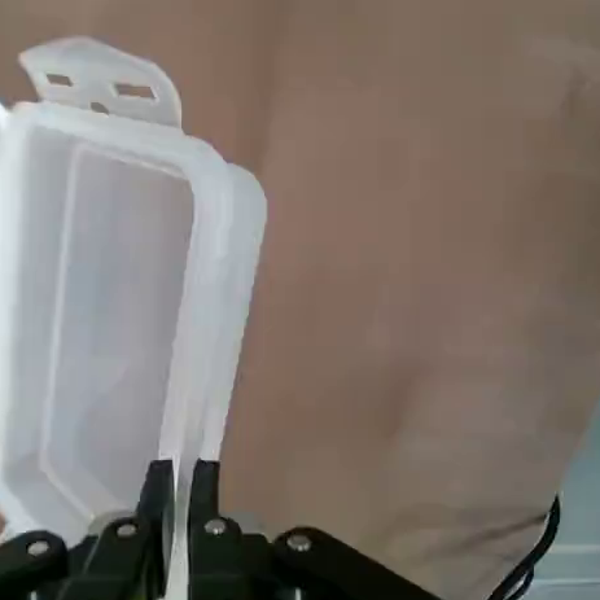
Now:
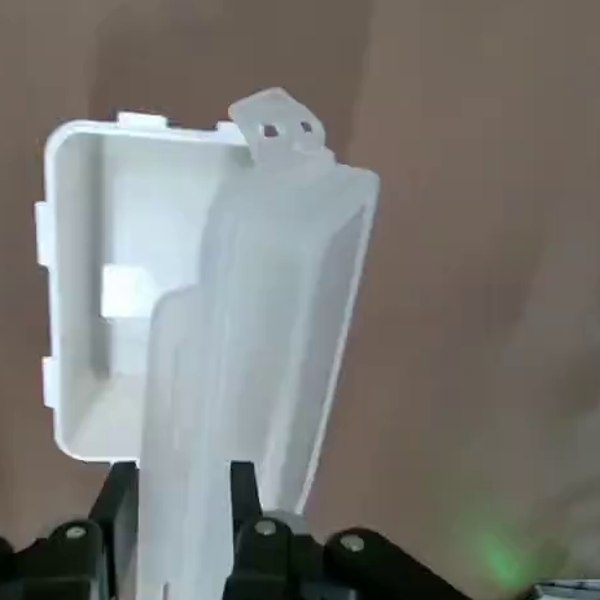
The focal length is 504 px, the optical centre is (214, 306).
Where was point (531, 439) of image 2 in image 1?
[336, 467]
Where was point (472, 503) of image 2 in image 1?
hidden
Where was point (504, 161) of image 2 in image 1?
[279, 164]
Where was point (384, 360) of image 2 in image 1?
hidden
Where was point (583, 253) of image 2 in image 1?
[368, 268]
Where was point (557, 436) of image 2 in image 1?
[363, 464]
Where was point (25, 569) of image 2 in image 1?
on the gripper
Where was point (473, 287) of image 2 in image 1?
[259, 296]
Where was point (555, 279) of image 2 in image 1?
[342, 293]
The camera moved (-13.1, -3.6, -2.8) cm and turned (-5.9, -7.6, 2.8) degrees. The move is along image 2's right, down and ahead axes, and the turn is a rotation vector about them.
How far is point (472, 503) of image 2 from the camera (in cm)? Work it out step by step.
Match in image 1: hidden, so can't triangulate
Depth ≈ 52.7 cm
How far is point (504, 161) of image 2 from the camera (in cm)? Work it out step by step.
Match in image 1: (279, 164)
Lens distortion: small
With the camera's turn undone = (279, 164) rotated by (5.9, 7.6, -2.8) degrees = (343, 97)
Disparity in x = 343 − 504 = -161 px
Pixels from centre = 343 − 214 = 129 px
Depth = (focal length × move right − pixels from centre × move ahead) / disparity = (504 × (-13.1) − 129 × (-2.8)) / (-161) = (-6602.4 − (-361.2)) / (-161) = -6241.2 / (-161) = 38.8 cm
